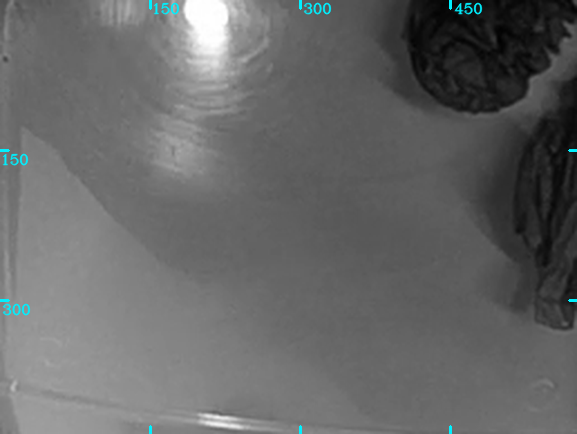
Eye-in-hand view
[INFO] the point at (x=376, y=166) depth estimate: 0.115 m
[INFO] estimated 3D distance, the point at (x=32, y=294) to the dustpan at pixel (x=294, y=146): 0.055 m
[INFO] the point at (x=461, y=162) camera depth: 0.113 m
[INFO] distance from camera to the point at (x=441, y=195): 0.115 m
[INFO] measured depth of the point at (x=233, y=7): 0.109 m
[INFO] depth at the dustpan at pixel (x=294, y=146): 0.115 m
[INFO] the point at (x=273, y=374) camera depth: 0.129 m
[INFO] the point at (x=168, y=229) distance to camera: 0.123 m
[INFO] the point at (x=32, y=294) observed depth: 0.131 m
